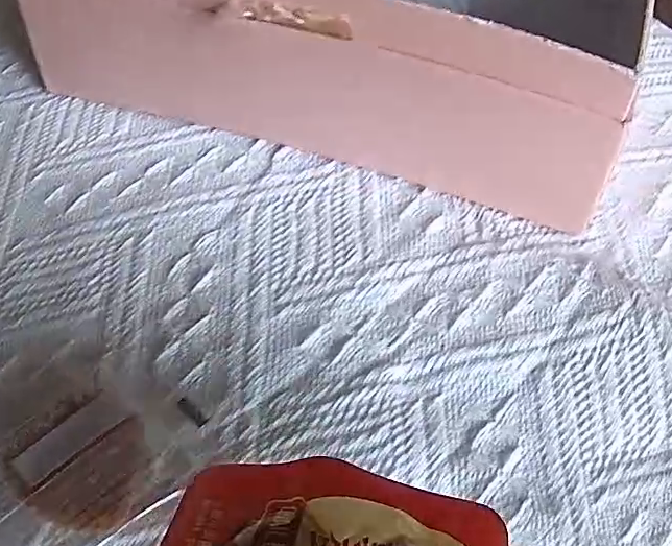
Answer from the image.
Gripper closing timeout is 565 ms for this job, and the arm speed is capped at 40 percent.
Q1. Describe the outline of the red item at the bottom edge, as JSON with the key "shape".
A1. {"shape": "roughly rectangular with rounded corners and a raised, curved top edge"}

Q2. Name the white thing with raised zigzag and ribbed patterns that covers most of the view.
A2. It is a textured fabric cover, such as a bedspread or blanket.

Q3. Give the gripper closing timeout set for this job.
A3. The gripper closing timeout is 565 ms.

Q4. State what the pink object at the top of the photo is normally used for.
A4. It is a box, normally used for holding and storing things.

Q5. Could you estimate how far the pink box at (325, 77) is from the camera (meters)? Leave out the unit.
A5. 0.227

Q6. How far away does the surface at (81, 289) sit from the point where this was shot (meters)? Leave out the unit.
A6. 0.225

